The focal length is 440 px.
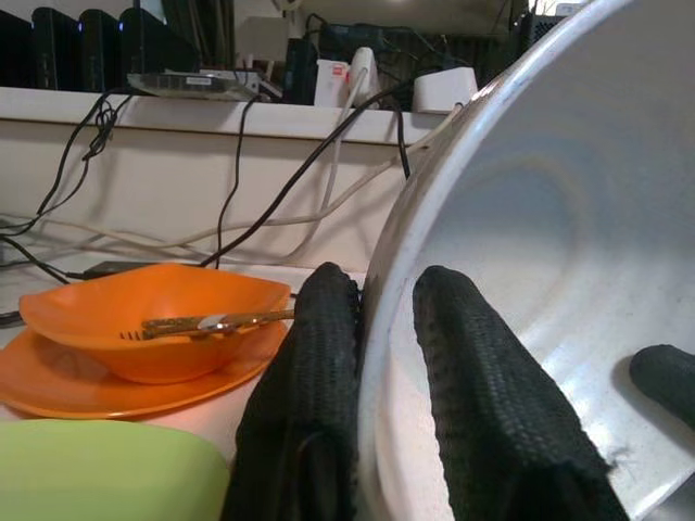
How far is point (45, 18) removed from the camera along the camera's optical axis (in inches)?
22.92

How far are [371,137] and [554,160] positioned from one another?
39.7 cm

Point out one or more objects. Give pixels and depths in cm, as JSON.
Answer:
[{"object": "orange plate", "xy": [97, 385], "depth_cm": 31.9}, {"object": "orange bowl", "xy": [163, 292], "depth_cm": 42.8}]

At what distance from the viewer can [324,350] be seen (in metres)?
0.066

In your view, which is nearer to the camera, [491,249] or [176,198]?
[491,249]

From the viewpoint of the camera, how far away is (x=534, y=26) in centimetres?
57.1

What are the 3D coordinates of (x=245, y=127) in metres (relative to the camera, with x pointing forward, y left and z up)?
(0.522, 0.125, 0.161)

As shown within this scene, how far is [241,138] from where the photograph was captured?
53.2cm

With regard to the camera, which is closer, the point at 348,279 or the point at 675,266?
the point at 348,279

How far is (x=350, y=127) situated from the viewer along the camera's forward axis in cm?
51.5

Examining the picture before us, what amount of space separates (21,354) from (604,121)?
1.363ft

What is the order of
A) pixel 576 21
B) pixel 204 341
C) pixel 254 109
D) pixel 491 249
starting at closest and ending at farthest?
pixel 576 21, pixel 491 249, pixel 204 341, pixel 254 109

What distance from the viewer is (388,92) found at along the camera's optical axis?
0.512 m

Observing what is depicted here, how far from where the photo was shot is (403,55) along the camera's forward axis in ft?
1.812

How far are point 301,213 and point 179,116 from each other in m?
0.186

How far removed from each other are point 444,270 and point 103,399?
30.0 cm

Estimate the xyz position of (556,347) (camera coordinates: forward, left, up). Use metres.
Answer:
(0.160, -0.075, -0.031)

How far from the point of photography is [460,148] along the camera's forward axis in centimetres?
6.8
